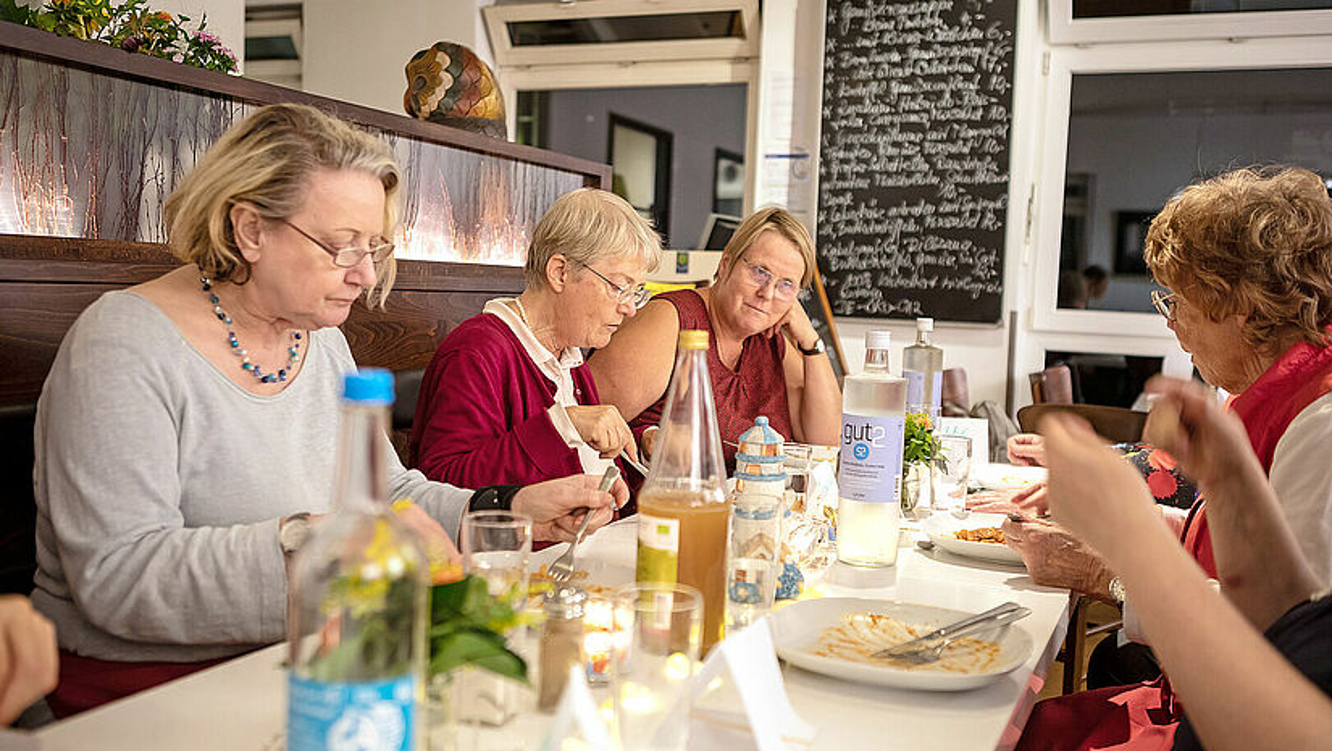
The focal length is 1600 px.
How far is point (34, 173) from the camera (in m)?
2.335
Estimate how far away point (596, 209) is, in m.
2.451
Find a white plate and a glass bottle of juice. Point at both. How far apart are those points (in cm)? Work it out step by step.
White plate: at (830, 614), depth ≈ 164.3 cm
Glass bottle of juice: at (686, 491), depth ≈ 152.3 cm
Gap in the image plane ≈ 20.1 cm
Depth gap = 164.3 − 152.3 = 12.0 cm
Distance = √(gap in the image plane² + depth gap²) = √(20.1² + 12.0²) = 23.4 cm
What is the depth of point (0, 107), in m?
2.236
